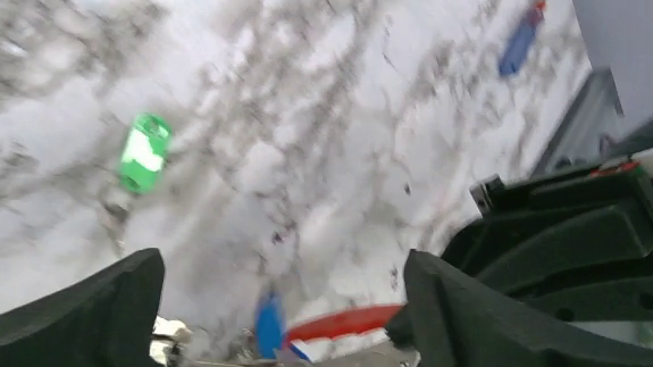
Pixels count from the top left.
How far does the green-tagged key extend at its longest, in m? Format: JSON Answer: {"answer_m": 0.050}
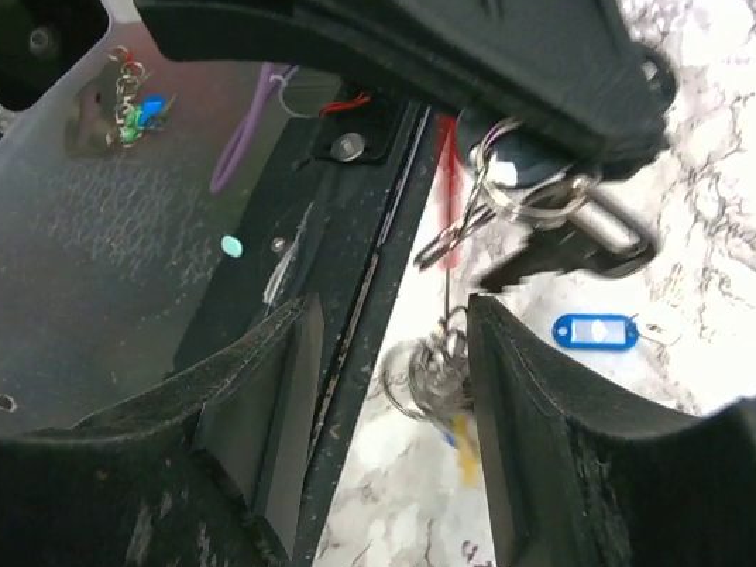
How far does the blue tag located at (576,332) extend at its longest, in m? Format: JSON Answer: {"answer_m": 0.049}
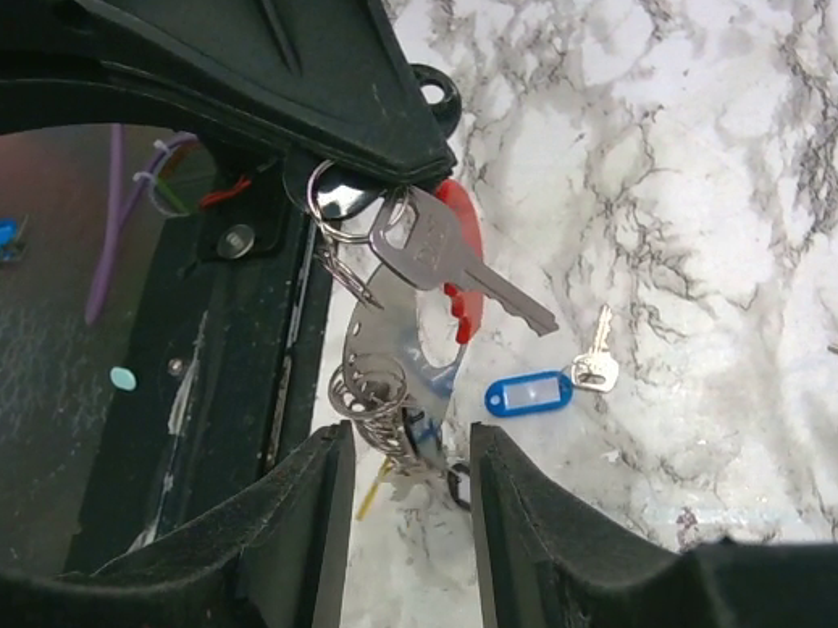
How far does the blue-tagged key located at (538,393) extend at its longest, in m? Format: JSON Answer: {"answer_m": 0.049}
